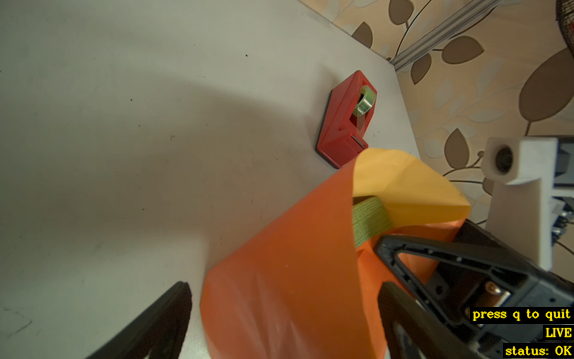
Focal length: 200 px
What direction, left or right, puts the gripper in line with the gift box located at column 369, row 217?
Right

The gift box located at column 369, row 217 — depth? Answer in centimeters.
~15.5 cm

